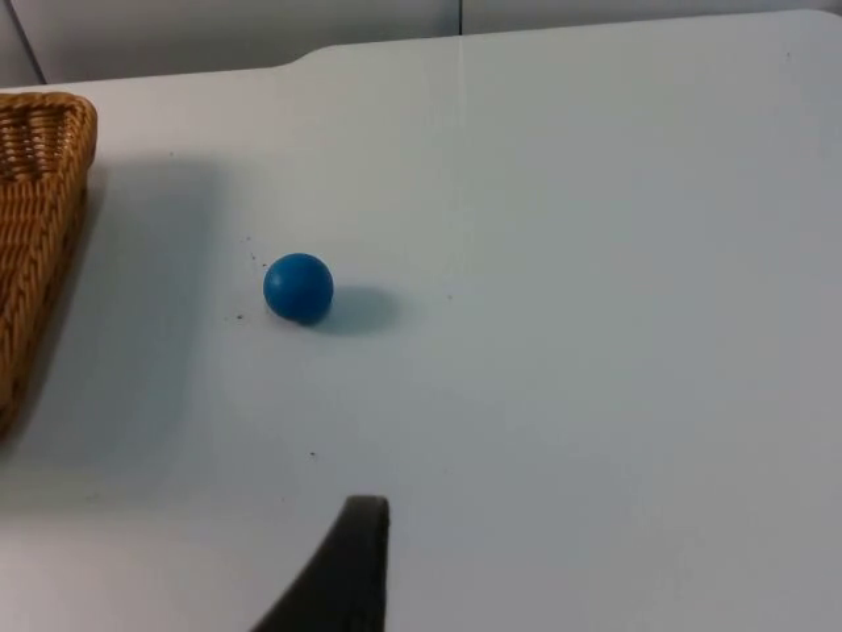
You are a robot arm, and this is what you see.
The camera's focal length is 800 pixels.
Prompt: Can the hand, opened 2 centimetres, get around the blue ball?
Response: Nope

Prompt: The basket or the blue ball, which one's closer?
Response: blue ball

